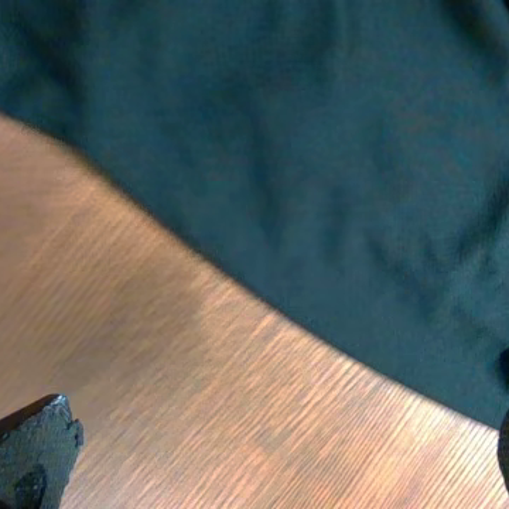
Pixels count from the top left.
Robot self-check: advance 200 mm in gripper direction; still short of the dark fabric at (371,146)?
No
Across and up/down, how far is the dark fabric at (371,146) from where the TCP is pointing?
Right by 30 mm / up by 37 mm
